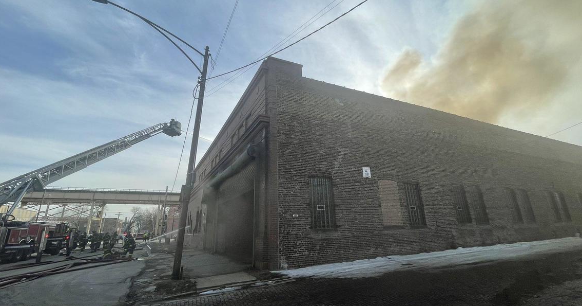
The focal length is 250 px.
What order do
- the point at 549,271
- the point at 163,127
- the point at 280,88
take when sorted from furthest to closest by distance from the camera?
the point at 163,127 > the point at 280,88 > the point at 549,271

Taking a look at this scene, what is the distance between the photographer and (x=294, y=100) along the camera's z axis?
1090 cm

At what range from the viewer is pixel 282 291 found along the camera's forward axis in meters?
5.80

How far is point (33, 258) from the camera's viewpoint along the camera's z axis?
16.3m

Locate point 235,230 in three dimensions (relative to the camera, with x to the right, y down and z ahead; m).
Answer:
(-3.12, 4.39, 14.04)

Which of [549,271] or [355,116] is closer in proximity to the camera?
[549,271]

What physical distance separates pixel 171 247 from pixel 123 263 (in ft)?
42.0

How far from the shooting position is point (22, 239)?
14.6m

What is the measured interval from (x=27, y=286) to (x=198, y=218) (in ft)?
51.1

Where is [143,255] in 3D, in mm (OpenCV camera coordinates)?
(-9384, 6502, 15899)

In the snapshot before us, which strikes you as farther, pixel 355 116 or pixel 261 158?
pixel 355 116

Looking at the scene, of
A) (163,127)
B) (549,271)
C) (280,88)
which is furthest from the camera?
(163,127)

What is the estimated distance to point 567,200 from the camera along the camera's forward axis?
60.1 ft

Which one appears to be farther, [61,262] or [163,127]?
[163,127]

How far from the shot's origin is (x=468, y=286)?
568 cm

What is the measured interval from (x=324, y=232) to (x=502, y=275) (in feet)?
17.7

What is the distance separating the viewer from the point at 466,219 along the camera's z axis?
1315 cm

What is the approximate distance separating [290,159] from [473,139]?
539 inches

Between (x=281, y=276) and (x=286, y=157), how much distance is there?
429cm

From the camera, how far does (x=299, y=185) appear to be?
31.8 ft

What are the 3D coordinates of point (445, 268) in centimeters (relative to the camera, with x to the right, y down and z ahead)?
(504, 374, 789)

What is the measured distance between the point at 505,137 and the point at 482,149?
3875 mm

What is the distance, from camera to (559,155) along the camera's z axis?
20726 mm
